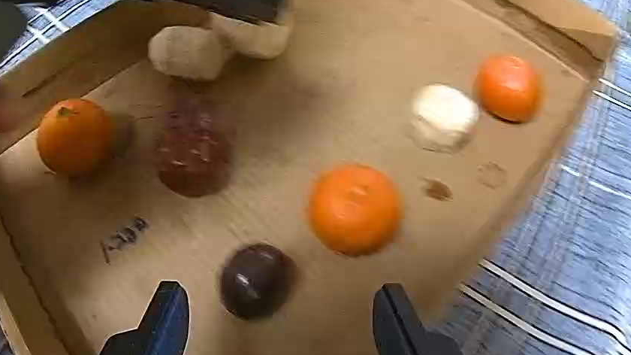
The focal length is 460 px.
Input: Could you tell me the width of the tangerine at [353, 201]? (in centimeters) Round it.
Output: 3
